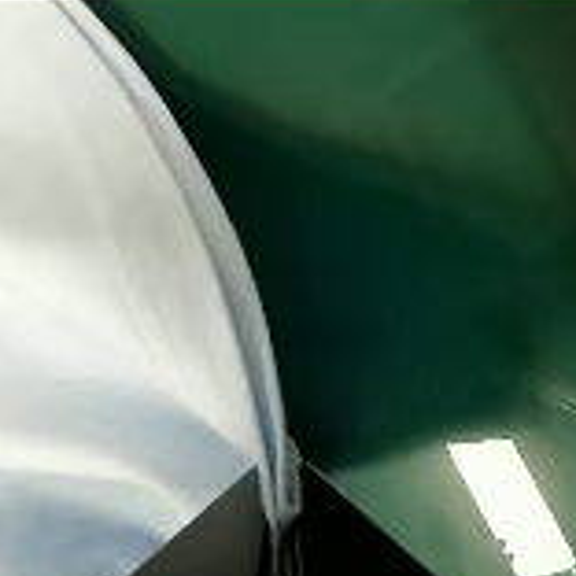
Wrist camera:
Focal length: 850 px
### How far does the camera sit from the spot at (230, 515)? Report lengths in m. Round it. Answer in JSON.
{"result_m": 0.13}

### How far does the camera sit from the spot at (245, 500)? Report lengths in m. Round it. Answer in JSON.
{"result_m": 0.14}

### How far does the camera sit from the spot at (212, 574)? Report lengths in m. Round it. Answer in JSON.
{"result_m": 0.11}

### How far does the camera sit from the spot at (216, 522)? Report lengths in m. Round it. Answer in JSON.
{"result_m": 0.13}

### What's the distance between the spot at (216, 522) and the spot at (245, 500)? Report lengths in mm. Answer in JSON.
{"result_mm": 11}

